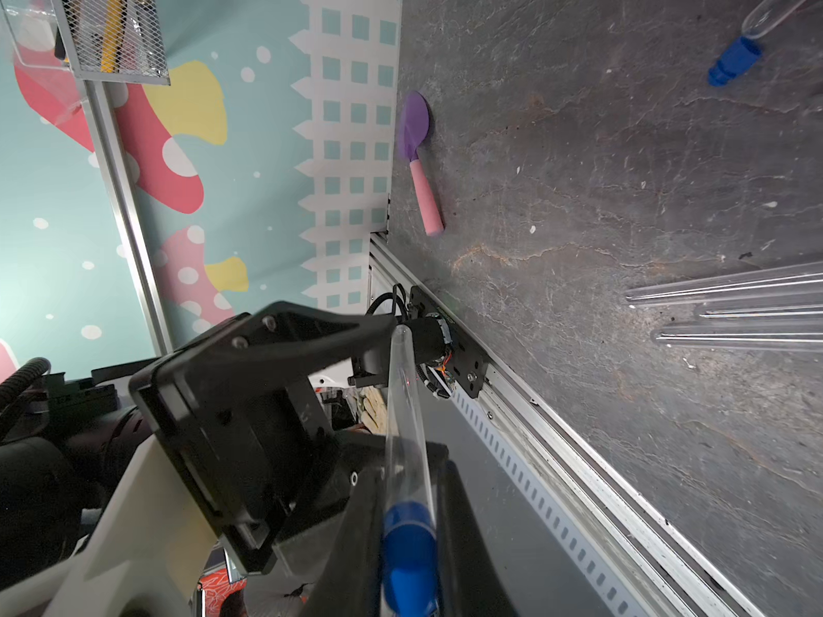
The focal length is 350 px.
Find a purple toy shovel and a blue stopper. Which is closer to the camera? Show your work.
Purple toy shovel: at (414, 123), depth ≈ 49.9 cm
Blue stopper: at (743, 52), depth ≈ 18.8 cm
Compare the depths: 18.8 < 49.9
Closer to the camera: blue stopper
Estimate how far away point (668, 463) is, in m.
0.264
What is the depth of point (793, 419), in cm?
20.0
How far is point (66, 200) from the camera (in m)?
0.505
